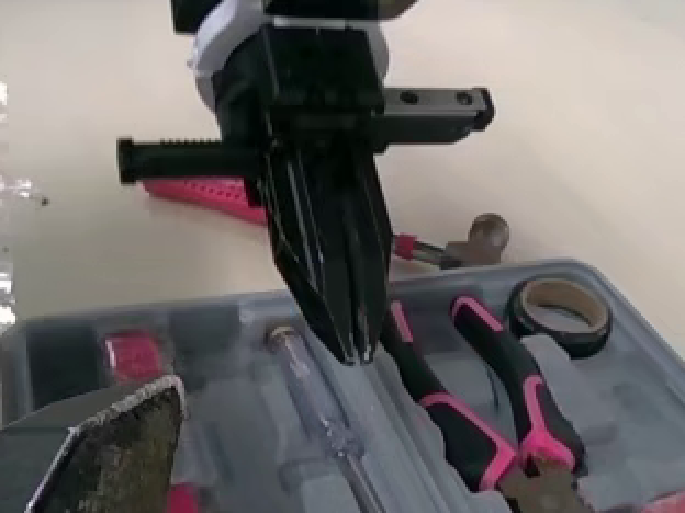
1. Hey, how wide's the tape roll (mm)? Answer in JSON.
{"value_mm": 41}
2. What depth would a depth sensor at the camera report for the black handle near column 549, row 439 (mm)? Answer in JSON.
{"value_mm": 287}
